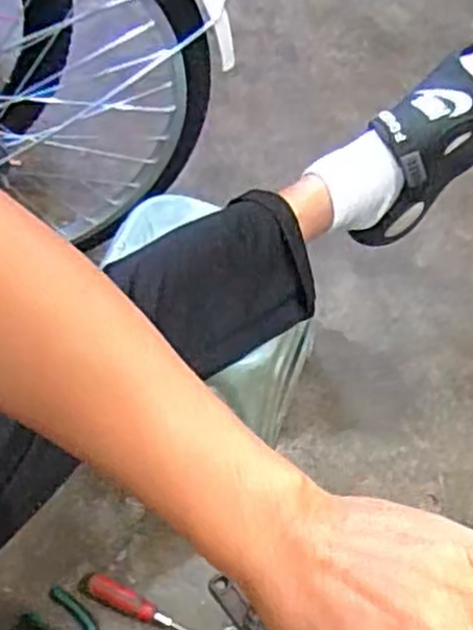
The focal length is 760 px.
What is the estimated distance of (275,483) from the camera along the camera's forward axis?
33.5 centimetres

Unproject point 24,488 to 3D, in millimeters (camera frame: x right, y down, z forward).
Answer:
(-183, 150, 632)

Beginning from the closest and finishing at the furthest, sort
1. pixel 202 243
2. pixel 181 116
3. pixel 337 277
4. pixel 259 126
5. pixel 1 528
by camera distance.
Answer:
pixel 1 528, pixel 202 243, pixel 181 116, pixel 337 277, pixel 259 126

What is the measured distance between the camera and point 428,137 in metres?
0.842

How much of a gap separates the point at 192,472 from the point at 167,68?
0.644 m

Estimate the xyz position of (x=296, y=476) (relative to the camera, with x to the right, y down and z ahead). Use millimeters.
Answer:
(27, 74, 337)

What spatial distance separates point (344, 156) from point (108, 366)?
0.599 metres

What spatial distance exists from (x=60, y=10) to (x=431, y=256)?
0.657 m

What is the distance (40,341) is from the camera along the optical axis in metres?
0.312

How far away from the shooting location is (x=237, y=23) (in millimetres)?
1456

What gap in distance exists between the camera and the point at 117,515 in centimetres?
90.1

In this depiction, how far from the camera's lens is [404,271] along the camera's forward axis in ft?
3.894

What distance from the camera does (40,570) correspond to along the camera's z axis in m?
0.851

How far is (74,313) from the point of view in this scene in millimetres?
318

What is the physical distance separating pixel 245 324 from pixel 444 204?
2.051 feet

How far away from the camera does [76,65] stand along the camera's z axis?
852 mm

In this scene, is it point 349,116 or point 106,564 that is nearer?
point 106,564

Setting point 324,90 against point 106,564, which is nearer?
point 106,564

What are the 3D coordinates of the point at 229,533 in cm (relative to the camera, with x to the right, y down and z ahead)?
(-0.3, 9.7, 32.4)

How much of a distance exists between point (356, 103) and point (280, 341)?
730 millimetres

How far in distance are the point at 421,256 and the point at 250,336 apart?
19.92 inches

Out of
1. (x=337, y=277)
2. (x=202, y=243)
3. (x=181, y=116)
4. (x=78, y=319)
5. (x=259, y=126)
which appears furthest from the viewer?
(x=259, y=126)

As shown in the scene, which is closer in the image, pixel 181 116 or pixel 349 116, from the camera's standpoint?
pixel 181 116
